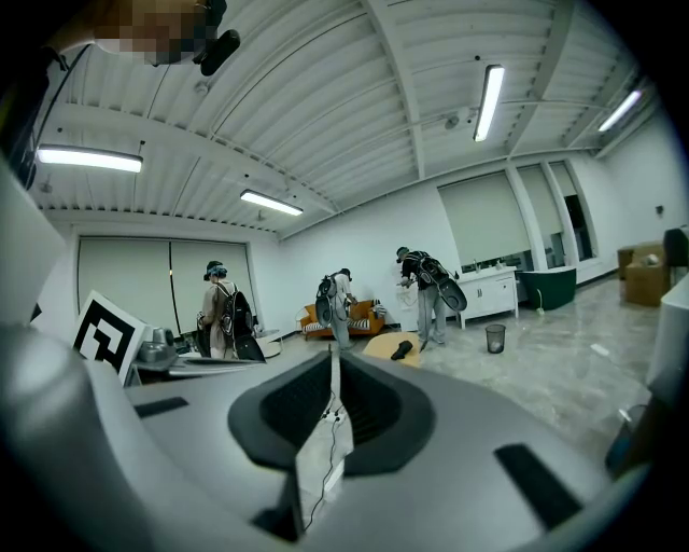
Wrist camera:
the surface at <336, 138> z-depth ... 1.6 meters
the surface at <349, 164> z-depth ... 2.1 meters
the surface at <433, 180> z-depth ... 2.5 meters
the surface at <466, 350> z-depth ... 1.5 meters
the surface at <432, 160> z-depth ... 2.2 meters
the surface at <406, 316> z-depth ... 2.6 meters
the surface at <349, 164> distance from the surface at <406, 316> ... 2.5 meters
